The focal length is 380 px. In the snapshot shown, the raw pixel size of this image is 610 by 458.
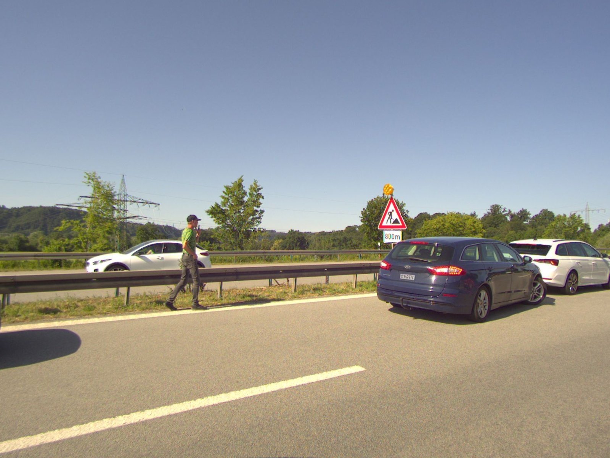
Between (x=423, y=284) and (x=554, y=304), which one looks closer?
(x=423, y=284)

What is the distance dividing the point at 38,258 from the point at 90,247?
131 inches

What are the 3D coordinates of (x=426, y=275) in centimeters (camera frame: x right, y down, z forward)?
(208, 77, 662)

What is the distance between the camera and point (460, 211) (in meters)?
50.2

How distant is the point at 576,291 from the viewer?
10731 mm

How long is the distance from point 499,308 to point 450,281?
7.44 feet

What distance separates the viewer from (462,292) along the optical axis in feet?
21.4

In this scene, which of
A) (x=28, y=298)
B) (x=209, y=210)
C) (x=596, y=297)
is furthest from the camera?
(x=209, y=210)

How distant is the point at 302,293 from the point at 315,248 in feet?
55.5

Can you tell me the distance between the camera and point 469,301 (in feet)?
21.6

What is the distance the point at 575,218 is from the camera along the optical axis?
65538mm

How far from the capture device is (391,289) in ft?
22.9

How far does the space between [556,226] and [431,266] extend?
241 ft

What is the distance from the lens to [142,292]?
30.5 feet

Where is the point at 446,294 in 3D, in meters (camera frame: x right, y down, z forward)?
(2.35, 1.04, 6.43)

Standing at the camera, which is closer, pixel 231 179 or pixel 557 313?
pixel 557 313

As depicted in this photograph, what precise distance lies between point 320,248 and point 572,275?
16513 mm

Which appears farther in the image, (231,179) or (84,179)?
(231,179)

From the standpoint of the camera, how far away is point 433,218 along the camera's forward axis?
4955 centimetres

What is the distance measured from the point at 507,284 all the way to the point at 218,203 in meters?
24.3

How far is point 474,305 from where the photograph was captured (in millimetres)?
6816

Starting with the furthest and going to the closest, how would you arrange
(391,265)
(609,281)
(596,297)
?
(609,281) > (596,297) > (391,265)

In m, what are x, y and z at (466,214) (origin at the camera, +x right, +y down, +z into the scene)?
(20.61, -1.80, 49.35)
